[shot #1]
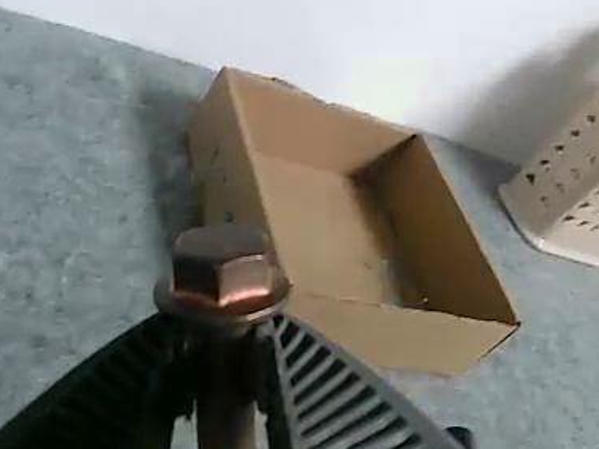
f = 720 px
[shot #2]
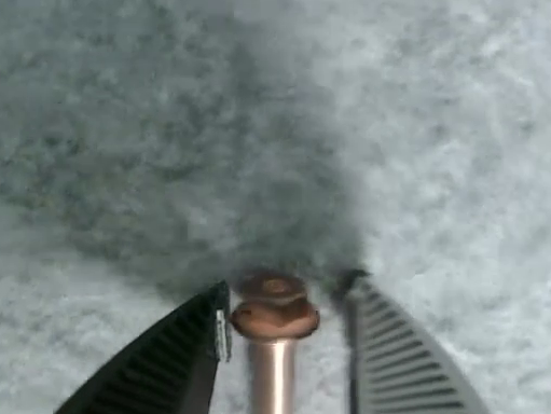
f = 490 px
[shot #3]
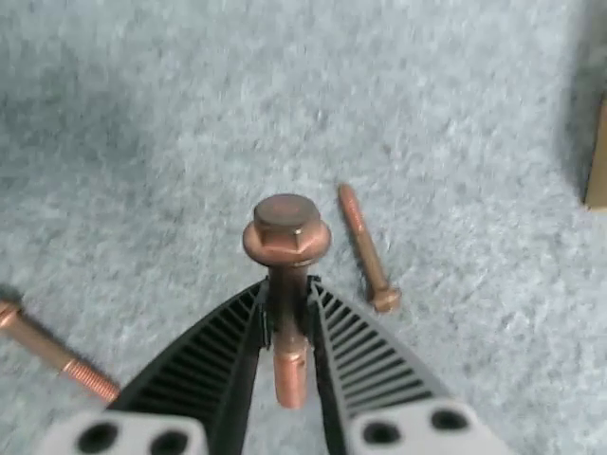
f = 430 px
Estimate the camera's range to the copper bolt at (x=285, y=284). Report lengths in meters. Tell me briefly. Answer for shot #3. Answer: Roughly 0.12m.
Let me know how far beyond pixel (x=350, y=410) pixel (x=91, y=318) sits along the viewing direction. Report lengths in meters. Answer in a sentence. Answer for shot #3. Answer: Pixel (x=91, y=318) sits 0.14m further back.
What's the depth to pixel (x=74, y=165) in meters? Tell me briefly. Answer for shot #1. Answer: Somewhere near 0.35m.
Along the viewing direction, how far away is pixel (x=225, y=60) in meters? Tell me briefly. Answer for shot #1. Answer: Around 0.49m.
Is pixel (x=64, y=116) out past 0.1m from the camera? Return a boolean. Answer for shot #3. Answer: true
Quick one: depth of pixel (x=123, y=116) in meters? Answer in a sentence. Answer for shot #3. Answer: Pixel (x=123, y=116) sits about 0.23m away.
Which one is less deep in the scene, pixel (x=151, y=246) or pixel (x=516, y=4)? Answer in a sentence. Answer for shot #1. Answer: That's pixel (x=151, y=246).
